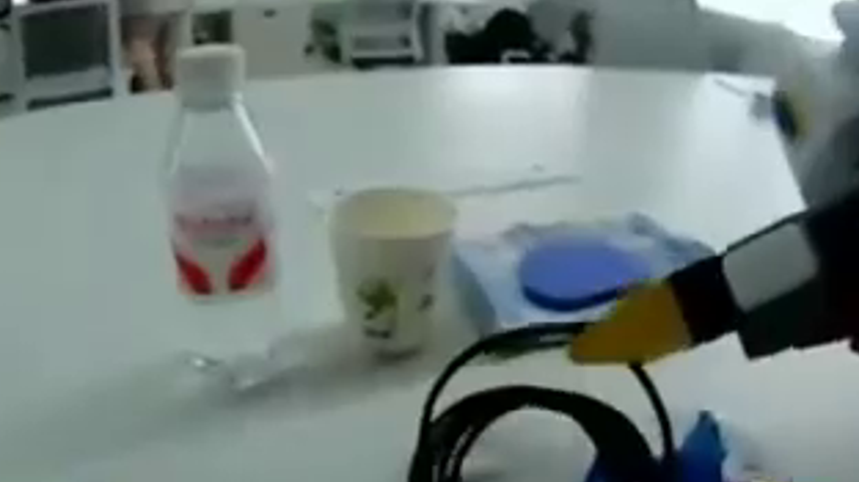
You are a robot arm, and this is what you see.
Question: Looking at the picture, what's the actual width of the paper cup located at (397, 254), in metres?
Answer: Close to 0.057 m.

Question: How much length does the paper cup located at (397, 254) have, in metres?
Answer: around 0.099 m

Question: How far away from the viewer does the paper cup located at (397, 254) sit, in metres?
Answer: Approximately 0.301 m.

